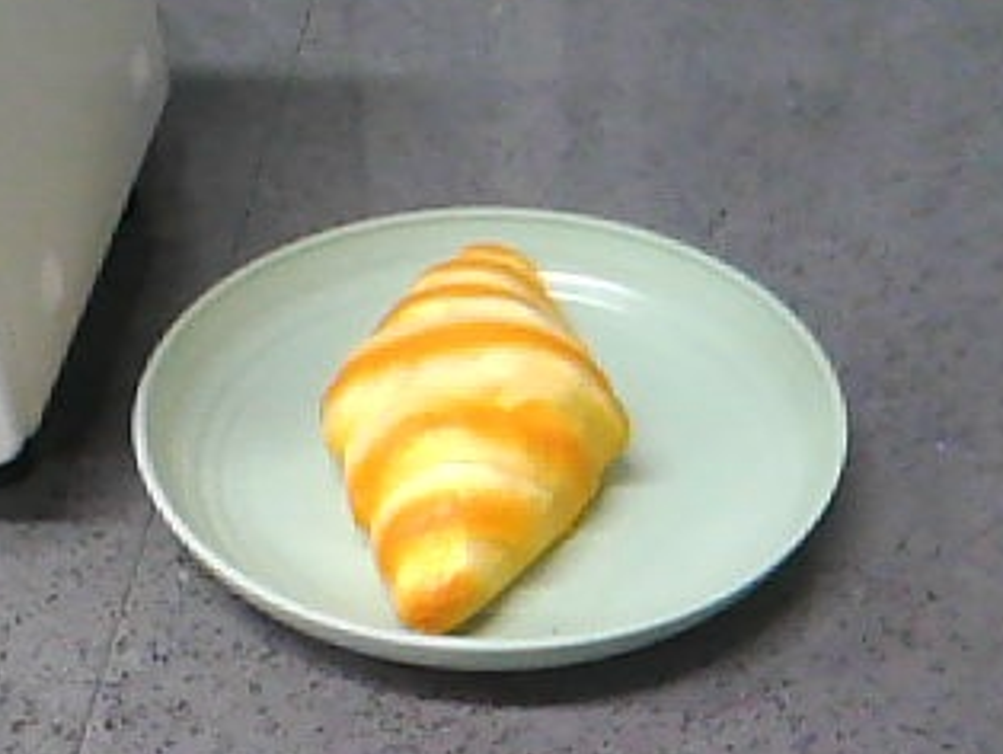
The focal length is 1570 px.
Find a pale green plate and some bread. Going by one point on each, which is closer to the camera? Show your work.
Pale green plate: at (723, 480), depth: about 44.1 cm
Bread: at (474, 423), depth: about 40.1 cm
Depths: 40.1 < 44.1
Answer: bread
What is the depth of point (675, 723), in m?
0.39
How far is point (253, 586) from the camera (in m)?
0.38
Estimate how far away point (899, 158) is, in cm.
57.8
